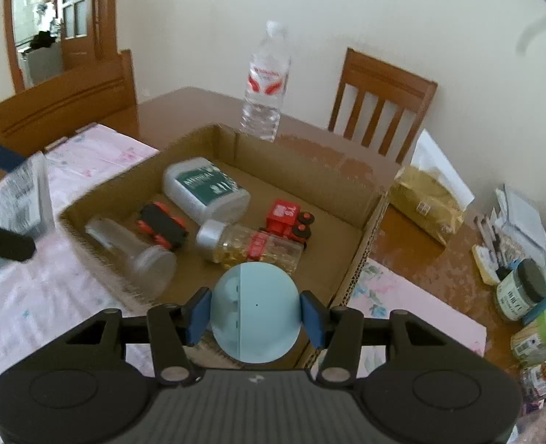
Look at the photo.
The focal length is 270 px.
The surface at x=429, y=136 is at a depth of 34.0 centimetres.
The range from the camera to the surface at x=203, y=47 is 123.8 centimetres.
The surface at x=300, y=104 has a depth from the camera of 121.1 centimetres.
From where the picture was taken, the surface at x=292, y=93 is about 119.8 centimetres away.
